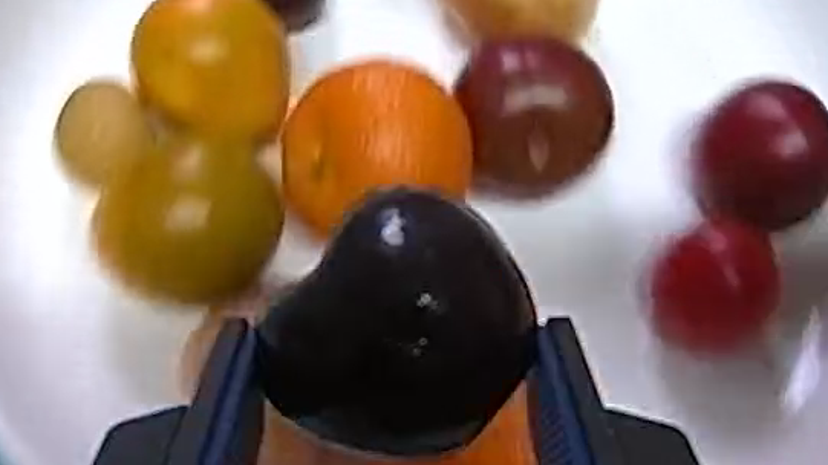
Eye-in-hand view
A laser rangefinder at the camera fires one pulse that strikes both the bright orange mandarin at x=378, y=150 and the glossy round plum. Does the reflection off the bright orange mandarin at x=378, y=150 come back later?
Yes

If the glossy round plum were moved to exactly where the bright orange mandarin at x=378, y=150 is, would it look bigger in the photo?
No

